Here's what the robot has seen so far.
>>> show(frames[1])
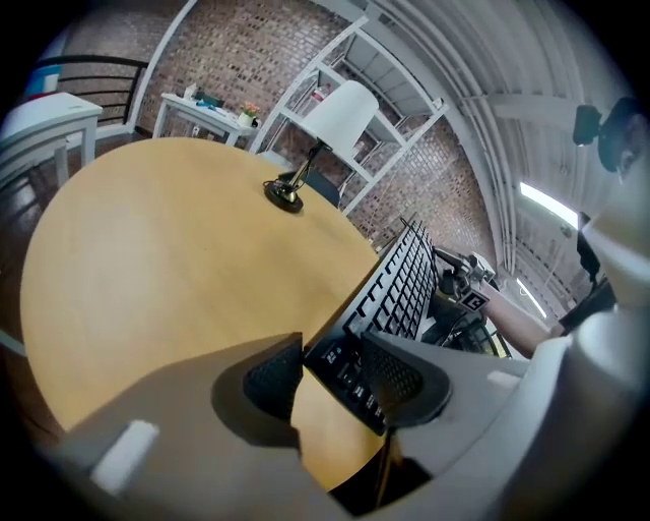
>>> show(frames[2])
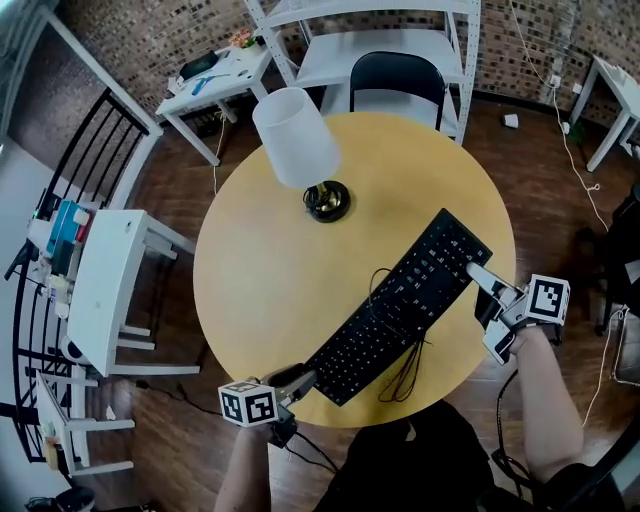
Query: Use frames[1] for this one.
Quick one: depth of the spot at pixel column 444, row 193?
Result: 1.89 m
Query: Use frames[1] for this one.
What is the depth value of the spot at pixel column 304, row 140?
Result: 1.45 m
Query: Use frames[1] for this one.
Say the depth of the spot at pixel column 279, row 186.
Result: 0.40 m
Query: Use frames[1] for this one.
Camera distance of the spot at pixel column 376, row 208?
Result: 2.04 m
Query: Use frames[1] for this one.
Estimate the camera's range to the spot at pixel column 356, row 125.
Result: 0.31 m
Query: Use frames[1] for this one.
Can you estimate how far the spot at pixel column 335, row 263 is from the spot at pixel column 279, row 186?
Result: 0.26 m
